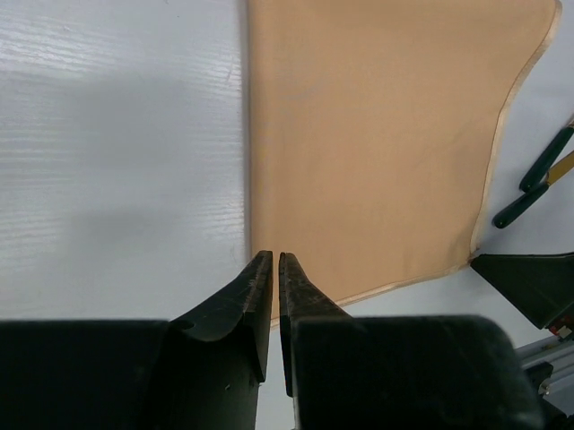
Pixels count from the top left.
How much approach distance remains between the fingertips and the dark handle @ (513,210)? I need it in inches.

About 6.0 inches along the axis.

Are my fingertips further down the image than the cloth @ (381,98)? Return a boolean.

True.

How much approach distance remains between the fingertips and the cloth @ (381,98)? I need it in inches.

About 5.7 inches along the axis.

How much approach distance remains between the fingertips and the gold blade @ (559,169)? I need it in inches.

About 8.0 inches along the axis.

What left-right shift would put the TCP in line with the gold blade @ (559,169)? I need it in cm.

Just about 30.6 centimetres right.

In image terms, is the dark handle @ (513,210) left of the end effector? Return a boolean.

False

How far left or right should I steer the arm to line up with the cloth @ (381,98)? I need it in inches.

2.9 inches right, approximately.

